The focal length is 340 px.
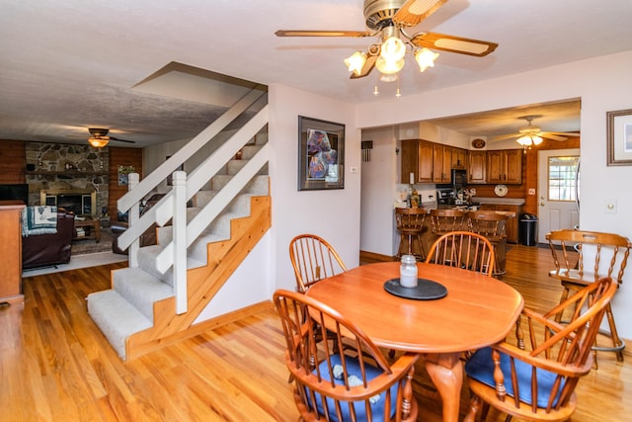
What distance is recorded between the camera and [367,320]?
4.81 feet

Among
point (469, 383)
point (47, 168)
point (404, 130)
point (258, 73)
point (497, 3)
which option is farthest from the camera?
point (47, 168)

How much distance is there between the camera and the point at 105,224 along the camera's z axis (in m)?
8.70

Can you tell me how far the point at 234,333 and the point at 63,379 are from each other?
119 centimetres

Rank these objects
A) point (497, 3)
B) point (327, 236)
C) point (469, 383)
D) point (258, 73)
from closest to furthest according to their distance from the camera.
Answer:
point (469, 383), point (497, 3), point (258, 73), point (327, 236)

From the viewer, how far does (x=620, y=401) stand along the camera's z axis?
6.65 feet

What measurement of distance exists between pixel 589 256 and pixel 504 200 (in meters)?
4.73

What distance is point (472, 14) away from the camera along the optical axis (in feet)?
6.69

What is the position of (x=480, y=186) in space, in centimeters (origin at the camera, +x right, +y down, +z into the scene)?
(379, -57, 784)

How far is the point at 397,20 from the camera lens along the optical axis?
1.45 m

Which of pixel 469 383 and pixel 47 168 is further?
pixel 47 168

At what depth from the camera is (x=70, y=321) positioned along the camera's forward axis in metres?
3.17

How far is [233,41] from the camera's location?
2.44 m

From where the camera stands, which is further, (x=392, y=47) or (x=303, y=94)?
(x=303, y=94)

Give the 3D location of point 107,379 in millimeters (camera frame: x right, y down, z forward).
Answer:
(-1395, 1121, 2268)

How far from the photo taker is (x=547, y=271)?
4.87 m

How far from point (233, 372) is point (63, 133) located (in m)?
6.80

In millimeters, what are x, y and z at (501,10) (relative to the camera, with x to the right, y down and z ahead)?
(1085, -1175, 1990)

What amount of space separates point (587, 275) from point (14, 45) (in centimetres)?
465

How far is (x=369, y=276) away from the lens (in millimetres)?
2137

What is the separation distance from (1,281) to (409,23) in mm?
4516

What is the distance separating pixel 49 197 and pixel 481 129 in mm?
9868
